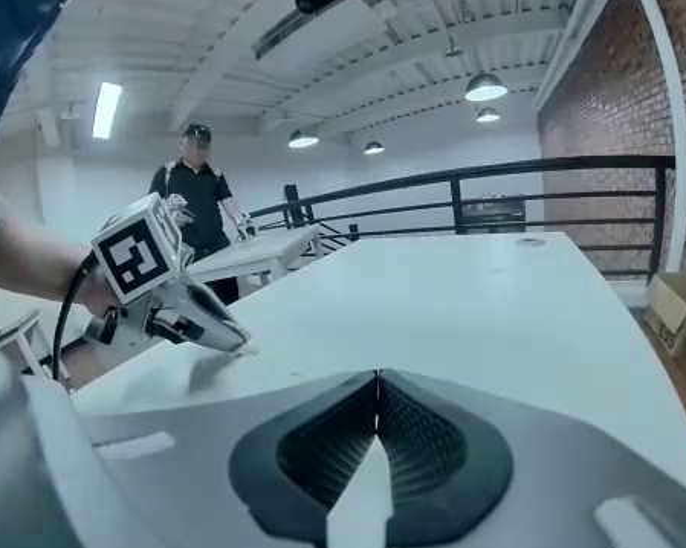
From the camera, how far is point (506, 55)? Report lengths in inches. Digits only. 88.6
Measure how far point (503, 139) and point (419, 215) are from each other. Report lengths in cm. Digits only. 289.0
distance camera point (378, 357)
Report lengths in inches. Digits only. 8.8
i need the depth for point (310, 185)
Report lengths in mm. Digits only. 5533
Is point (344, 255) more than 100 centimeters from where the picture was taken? no
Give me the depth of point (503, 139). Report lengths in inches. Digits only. 164.9
